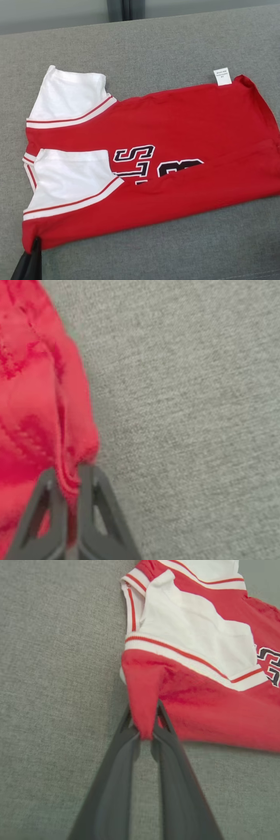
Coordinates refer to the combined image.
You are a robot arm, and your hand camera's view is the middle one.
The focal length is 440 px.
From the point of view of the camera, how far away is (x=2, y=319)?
18.9 cm

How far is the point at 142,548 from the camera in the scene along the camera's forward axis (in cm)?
13.8

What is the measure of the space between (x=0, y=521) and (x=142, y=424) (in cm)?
6.2

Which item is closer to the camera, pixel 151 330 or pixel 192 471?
pixel 192 471

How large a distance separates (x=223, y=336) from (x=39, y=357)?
7.3 centimetres

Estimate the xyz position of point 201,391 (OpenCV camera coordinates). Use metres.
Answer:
(0.021, -0.010, 0.170)

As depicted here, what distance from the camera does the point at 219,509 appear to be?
14.4 cm

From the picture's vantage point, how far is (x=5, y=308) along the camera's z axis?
19.5 cm

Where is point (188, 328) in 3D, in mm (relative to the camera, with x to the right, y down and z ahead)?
(19, -37, 188)

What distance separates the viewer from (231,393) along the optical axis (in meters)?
0.17

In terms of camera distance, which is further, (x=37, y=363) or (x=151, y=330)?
(x=151, y=330)

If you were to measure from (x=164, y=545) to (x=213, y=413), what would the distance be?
51 mm

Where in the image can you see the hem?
(68, 469)

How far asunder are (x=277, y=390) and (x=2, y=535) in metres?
0.11

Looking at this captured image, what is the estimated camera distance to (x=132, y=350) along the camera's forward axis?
182 millimetres

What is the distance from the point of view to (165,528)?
5.57 inches

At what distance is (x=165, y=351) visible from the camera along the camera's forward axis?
18.1 cm
